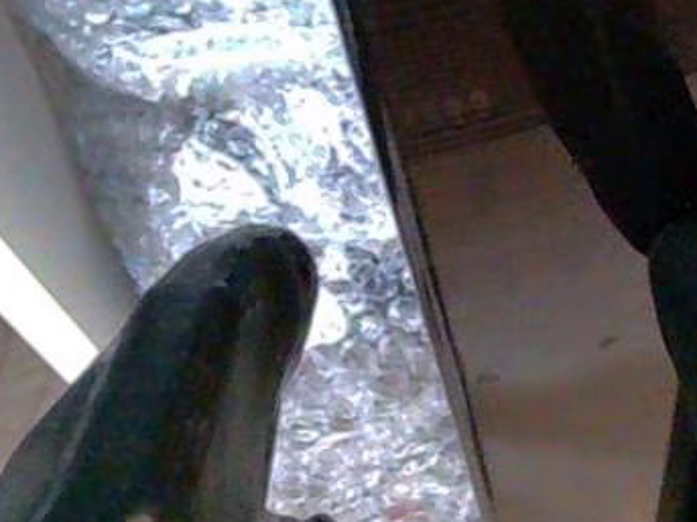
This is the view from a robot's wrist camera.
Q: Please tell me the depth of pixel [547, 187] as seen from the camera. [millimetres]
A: 92 millimetres
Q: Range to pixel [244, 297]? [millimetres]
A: 81 millimetres
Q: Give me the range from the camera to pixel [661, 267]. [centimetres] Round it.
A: 9 centimetres
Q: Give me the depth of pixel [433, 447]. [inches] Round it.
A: 11 inches
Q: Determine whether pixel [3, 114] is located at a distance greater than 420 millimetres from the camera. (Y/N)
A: N
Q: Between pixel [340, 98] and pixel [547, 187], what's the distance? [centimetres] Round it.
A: 9 centimetres
